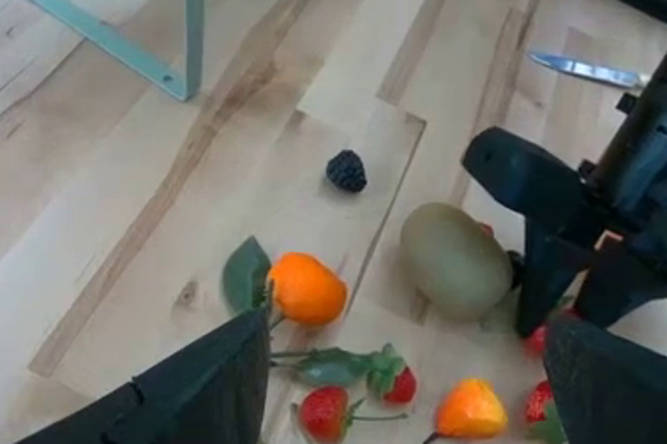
Say whether the black berry located at <346, 168> is left of the gripper.
[A] No
[B] Yes

B

With respect to the gripper, is the round orange located at <311, 293> located on the left or on the right?
[A] right
[B] left

B

How far does the TCP still need to travel forward to reach the level of the black berry located at <346, 168>?
[A] 25.3 cm
[B] 89.6 cm
[C] 47.7 cm

A

